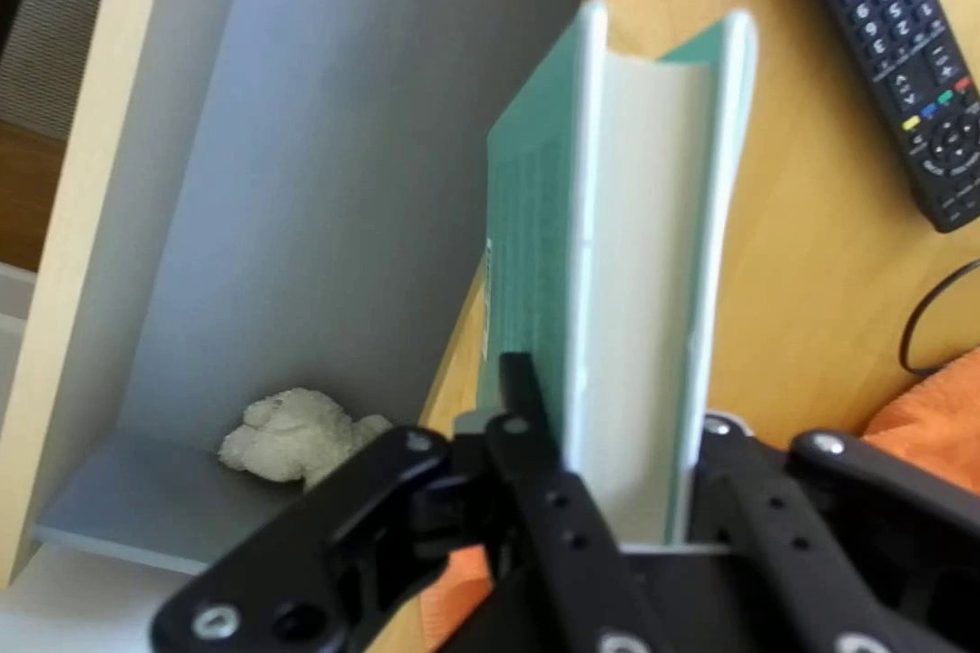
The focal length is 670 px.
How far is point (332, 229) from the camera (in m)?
0.592
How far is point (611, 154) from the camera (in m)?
0.111
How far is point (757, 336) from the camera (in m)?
0.415
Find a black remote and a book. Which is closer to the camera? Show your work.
Black remote: at (897, 34), depth ≈ 34.3 cm
Book: at (619, 130), depth ≈ 11.0 cm
Depths: 11.0 < 34.3
Answer: book
